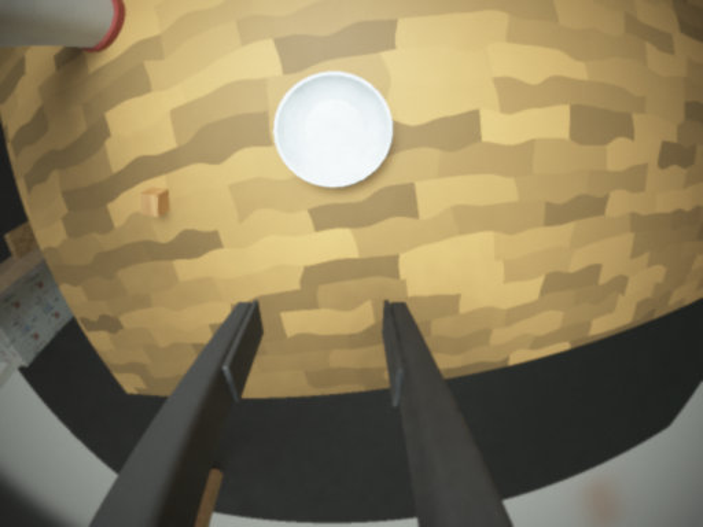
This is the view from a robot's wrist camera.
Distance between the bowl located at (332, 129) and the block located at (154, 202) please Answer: 250 millimeters
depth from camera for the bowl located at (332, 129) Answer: 340 millimeters
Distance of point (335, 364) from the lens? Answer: 516 millimeters
